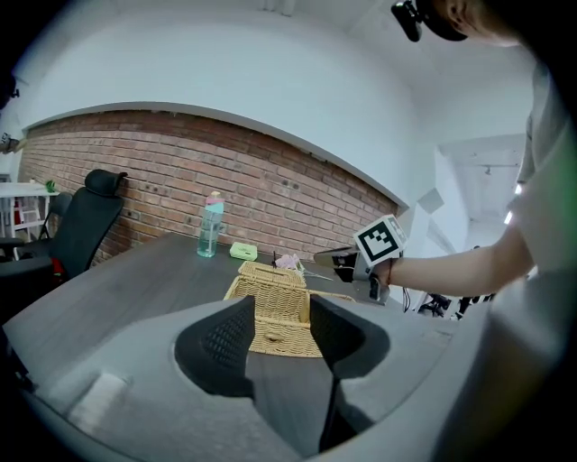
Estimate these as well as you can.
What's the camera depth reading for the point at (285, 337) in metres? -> 0.205
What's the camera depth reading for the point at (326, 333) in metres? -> 0.085
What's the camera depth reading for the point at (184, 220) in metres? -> 0.666
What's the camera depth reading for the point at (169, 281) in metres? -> 0.299
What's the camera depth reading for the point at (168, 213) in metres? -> 0.630
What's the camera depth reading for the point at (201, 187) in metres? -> 0.667
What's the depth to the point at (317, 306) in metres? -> 0.099
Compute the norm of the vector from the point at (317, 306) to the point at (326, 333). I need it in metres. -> 0.022
